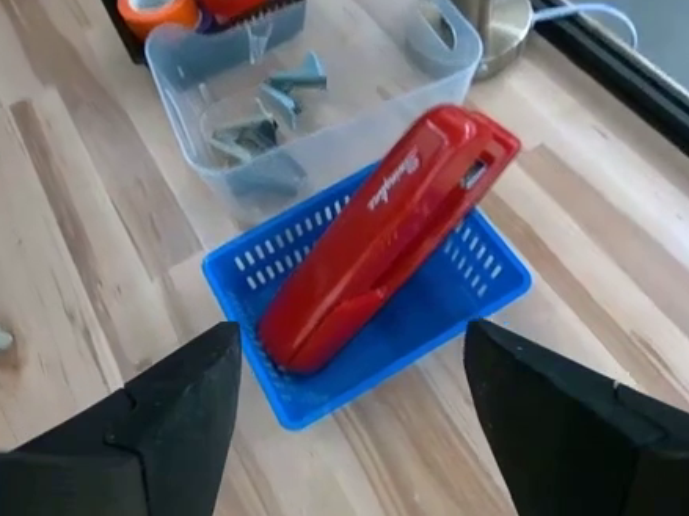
Q1. Longest visible extent of the red stapler? Measure in meters. Round it.
A1. 0.17m.

Q2. What's nearer the camera in this picture, the blue basket or the red stapler?
A2. The red stapler.

